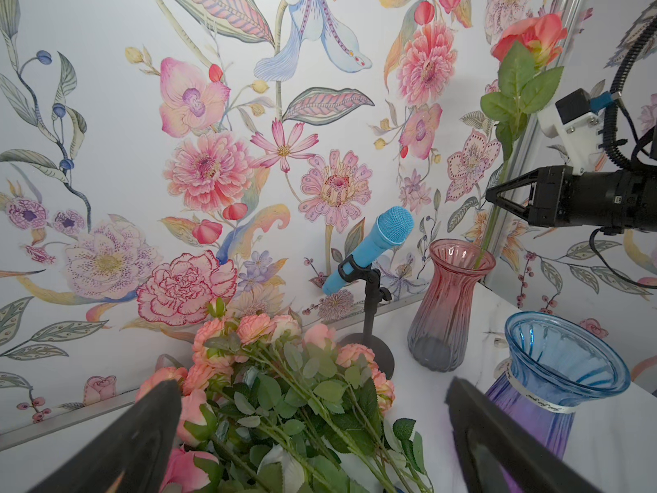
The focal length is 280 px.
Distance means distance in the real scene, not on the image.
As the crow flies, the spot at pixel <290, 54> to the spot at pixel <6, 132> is 34 cm.
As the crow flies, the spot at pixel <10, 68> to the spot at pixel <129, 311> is 31 cm.
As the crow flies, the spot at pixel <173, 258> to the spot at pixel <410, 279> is 54 cm.
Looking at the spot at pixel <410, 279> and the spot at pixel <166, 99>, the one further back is the spot at pixel <410, 279>.
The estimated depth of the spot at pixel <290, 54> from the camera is 38 cm.
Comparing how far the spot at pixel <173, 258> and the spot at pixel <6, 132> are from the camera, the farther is the spot at pixel <173, 258>.
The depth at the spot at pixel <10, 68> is 26 cm.
